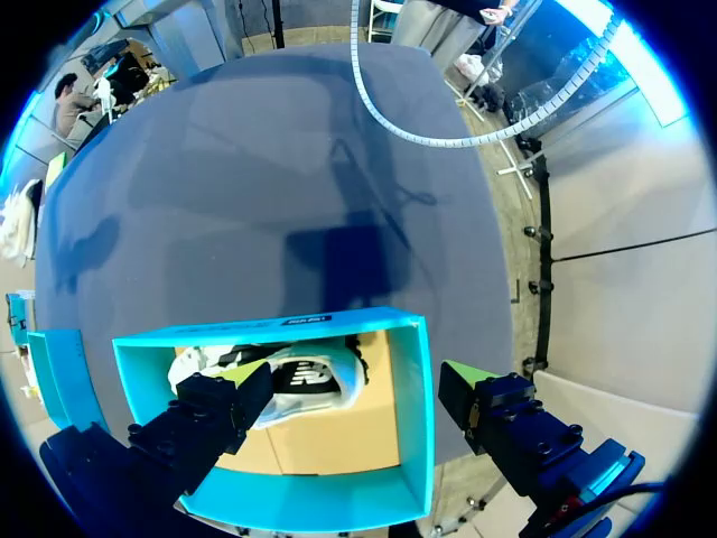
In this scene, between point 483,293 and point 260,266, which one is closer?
point 260,266

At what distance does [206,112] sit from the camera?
0.34 metres

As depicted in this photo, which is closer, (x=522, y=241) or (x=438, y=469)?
(x=438, y=469)

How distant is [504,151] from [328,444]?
6.179 ft

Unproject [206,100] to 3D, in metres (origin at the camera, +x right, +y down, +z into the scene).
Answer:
(-0.337, -0.391, 0.341)

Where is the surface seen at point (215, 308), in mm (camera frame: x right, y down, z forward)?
(-218, 53, 317)

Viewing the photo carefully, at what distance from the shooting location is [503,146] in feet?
4.20

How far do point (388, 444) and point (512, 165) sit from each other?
1769mm

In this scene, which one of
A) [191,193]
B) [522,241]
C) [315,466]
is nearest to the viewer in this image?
[315,466]

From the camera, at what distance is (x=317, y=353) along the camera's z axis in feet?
0.78

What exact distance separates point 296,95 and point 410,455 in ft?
2.13

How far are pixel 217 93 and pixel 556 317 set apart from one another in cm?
183.2

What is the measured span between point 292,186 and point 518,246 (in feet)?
4.71

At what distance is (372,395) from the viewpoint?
32.5cm

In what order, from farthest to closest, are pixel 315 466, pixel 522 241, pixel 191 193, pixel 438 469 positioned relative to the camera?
pixel 522 241 > pixel 438 469 > pixel 191 193 > pixel 315 466

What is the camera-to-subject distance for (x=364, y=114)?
367 millimetres

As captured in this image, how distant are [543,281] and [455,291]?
50.53 inches

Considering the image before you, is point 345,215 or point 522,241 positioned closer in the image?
point 345,215

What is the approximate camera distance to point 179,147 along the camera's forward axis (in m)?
0.33

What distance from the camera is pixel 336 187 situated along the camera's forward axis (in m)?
0.35

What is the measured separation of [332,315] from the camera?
276 mm

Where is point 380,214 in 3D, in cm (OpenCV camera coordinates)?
(3.6, -9.1, 35.3)

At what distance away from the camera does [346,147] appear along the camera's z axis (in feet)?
1.17
